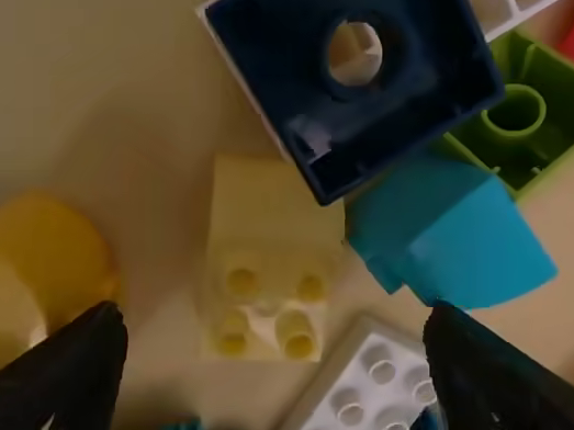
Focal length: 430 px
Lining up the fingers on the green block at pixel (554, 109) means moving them 66 millimeters to the right and 42 millimeters up.
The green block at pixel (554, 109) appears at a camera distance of 100 millimeters.
